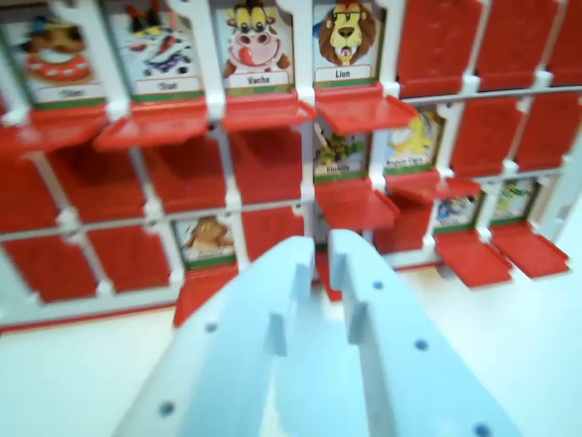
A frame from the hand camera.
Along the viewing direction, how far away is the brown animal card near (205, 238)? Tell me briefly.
Estimated at 14.6 cm.
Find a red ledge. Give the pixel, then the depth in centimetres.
(356, 205), 12.2 cm
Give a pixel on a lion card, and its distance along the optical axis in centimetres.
(346, 41), 10.8 cm
